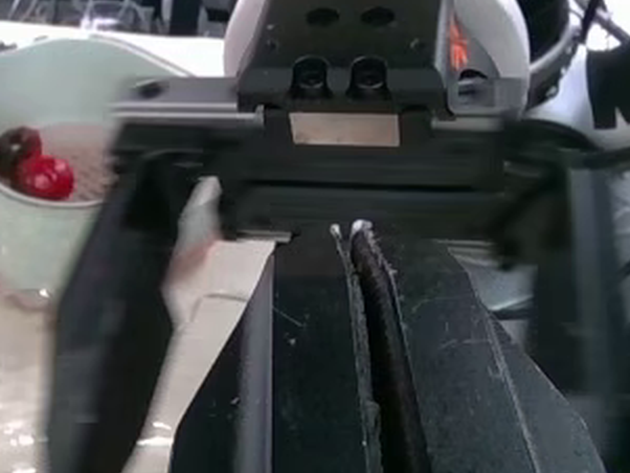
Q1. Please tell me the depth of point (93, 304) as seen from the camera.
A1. ~5.2 in

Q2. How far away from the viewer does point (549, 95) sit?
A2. ~11.1 in

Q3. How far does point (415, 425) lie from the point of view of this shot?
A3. ~2.5 in

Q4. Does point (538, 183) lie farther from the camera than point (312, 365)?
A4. yes

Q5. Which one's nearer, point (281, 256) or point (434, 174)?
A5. point (281, 256)

